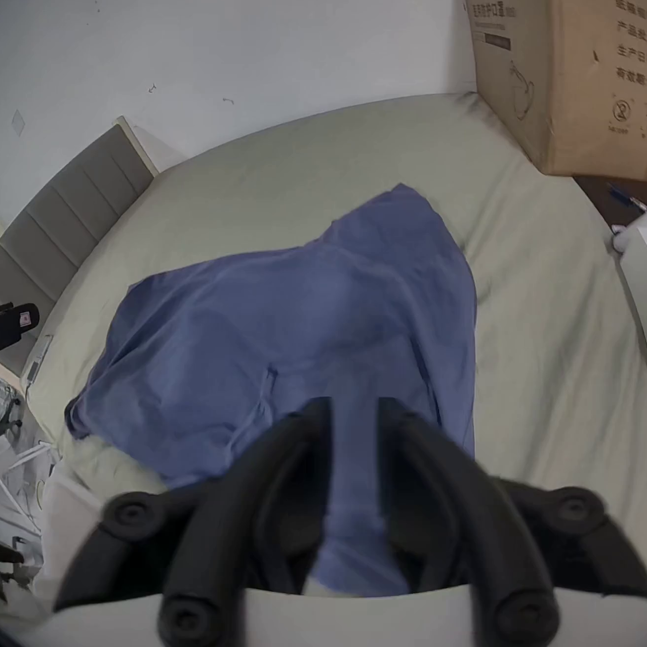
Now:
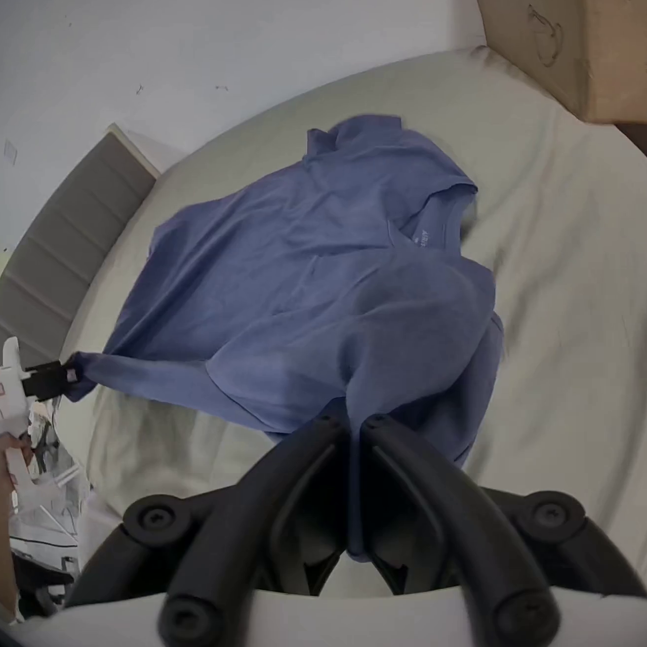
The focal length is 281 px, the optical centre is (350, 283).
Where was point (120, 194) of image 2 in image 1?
[118, 186]
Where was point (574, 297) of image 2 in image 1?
[491, 324]
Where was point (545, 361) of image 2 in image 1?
[457, 372]
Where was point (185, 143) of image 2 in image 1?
[186, 147]
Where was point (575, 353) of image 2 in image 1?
[484, 368]
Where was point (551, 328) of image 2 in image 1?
[466, 347]
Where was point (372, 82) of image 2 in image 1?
[364, 117]
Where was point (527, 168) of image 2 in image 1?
[476, 214]
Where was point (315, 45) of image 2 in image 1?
[318, 73]
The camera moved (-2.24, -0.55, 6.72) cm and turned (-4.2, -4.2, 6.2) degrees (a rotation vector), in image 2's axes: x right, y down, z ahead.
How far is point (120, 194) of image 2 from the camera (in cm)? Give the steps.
In image 1: (118, 186)
Lens distortion: too large to triangulate
Estimated depth ≈ 92.8 cm
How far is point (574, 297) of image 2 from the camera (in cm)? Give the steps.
In image 1: (491, 324)
Lens distortion: too large to triangulate
Estimated depth ≈ 19.0 cm
